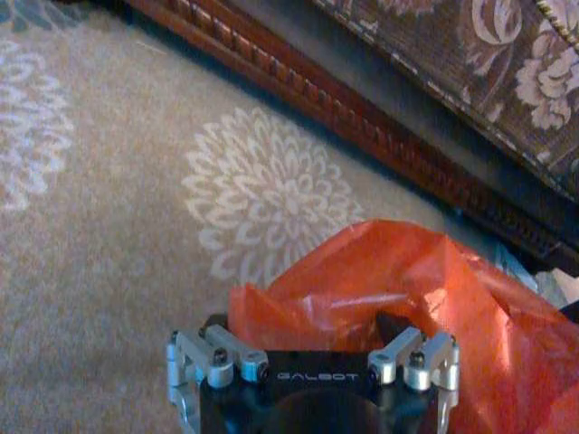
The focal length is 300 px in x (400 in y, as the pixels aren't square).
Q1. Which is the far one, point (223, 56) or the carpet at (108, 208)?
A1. Point (223, 56)

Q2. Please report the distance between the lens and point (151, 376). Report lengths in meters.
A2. About 0.363 m

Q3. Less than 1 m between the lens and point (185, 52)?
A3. Yes

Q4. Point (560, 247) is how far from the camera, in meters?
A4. About 1.032 m

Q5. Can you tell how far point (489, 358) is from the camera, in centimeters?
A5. About 18.1 cm

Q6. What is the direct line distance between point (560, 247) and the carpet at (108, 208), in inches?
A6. About 53.4 in

